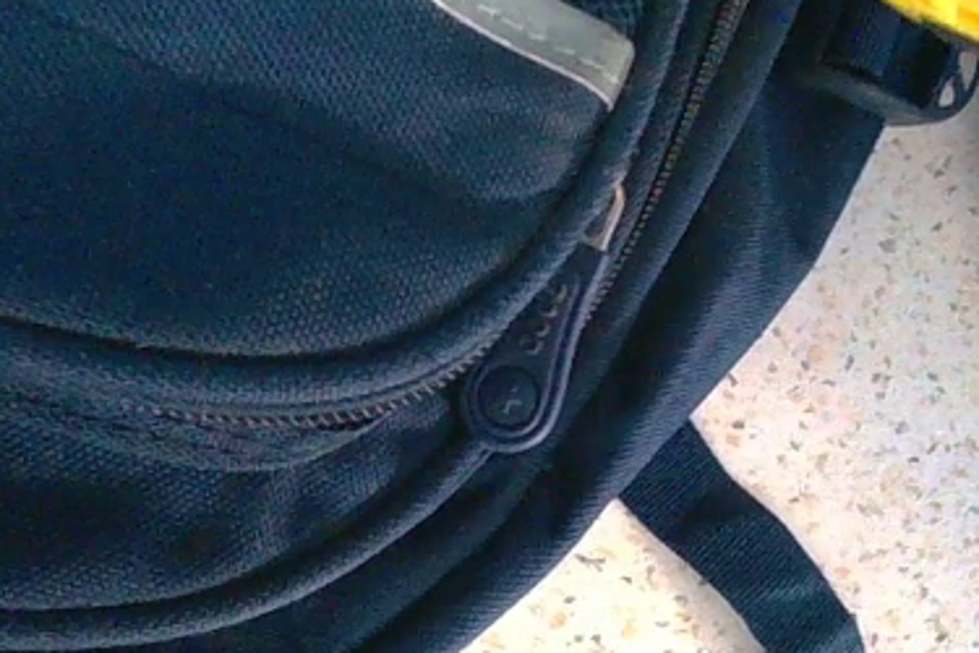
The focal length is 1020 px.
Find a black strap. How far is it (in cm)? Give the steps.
Location: (763, 562)
Opposite edges: (732, 605), (797, 545)
Span in pixels = sqrt((797 - 732)^2 + (605 - 545)^2) = 88 px
Real span: about 2.0 cm
Distance = focal length * real span / span in pixels = 1020 * 2.0 / 88 = 23.2 cm
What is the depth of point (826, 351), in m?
0.234
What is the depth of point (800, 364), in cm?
23.3
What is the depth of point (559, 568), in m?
0.215
